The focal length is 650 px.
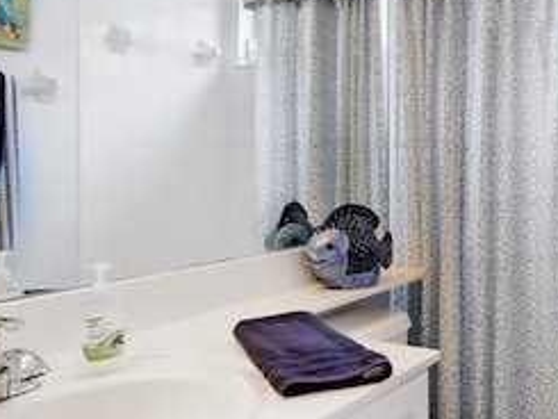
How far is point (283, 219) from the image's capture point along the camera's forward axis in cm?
178

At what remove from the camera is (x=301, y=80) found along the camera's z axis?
1.84 metres

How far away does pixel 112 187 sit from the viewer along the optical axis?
1407mm

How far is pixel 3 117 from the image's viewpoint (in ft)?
4.04

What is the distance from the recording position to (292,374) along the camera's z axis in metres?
1.00

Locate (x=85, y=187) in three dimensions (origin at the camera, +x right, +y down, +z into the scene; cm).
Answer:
(-34, -4, 136)

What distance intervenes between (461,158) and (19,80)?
107cm

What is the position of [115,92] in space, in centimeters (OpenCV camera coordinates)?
(-31, -24, 142)

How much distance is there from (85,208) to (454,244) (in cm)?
94

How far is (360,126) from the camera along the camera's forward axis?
192cm

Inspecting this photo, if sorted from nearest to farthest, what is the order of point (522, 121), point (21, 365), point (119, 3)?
point (21, 365) < point (119, 3) < point (522, 121)

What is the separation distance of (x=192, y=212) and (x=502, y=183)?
799 millimetres

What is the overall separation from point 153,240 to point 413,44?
91 cm

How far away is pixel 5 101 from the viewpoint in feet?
4.04

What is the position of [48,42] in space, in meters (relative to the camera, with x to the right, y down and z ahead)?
(-0.39, -0.30, 1.29)

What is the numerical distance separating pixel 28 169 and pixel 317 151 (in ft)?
2.65

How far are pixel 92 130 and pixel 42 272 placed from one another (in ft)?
0.93

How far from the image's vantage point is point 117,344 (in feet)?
3.74

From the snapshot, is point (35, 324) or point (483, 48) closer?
point (35, 324)

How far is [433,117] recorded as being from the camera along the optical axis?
5.95 feet

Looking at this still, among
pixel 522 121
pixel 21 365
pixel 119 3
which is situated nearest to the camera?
pixel 21 365

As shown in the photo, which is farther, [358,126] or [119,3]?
[358,126]

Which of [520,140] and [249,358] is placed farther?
[520,140]
